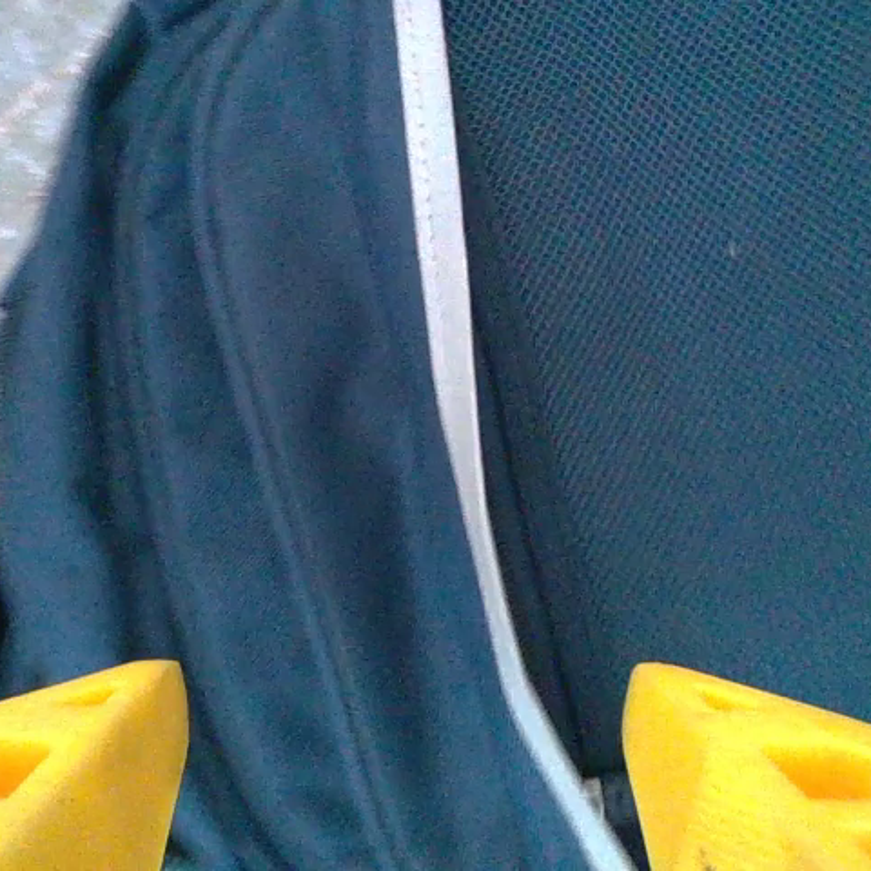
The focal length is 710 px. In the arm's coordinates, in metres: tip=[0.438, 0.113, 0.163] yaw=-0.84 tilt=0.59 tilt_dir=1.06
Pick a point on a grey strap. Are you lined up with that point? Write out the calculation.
Grey strap: at (427, 100)
Spot straight below the gripper: (460, 630)
Gap right in the picture ≈ -0.003 m
Gap up in the picture ≈ 0.102 m
Picture right, in the arm's axes = (cos(yaw), sin(yaw)) = (cos(-0.84), sin(-0.84)) = (0.667, -0.745)
Picture up, in the arm's axes = (-sin(yaw), cos(yaw)) = (0.745, 0.667)
Move = gap right × picture right + gap up × picture up = -0.003 × (0.667, -0.745) + 0.102 × (0.745, 0.667) = (0.074, 0.070) m
Target = tip + move = (0.438, 0.113) + (0.074, 0.070) = (0.512, 0.183) m
Distance to move = √(0.074² + 0.070²) = 0.102 m
Lined up (within 0.02 m)? 0.102 ≥ 0.02, so no
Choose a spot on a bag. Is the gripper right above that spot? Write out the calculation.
Bag: at (416, 394)
Spot straight below the gripper: (460, 630)
Gap right in the picture ≈ -0.008 m
Gap up in the picture ≈ 0.047 m
Picture right, in the arm's axes = (cos(yaw), sin(yaw)) = (cos(-0.84), sin(-0.84)) = (0.667, -0.745)
Picture up, in the arm's axes = (-sin(yaw), cos(yaw)) = (0.745, 0.667)
Move = gap right × picture right + gap up × picture up = -0.008 × (0.667, -0.745) + 0.047 × (0.745, 0.667) = (0.030, 0.037) m
Target = tip + move = (0.438, 0.113) + (0.030, 0.037) = (0.468, 0.150) m
Distance to move = √(0.030² + 0.037²) = 0.048 m
Lined up (within 0.02 m)? 0.048 ≥ 0.02, so no
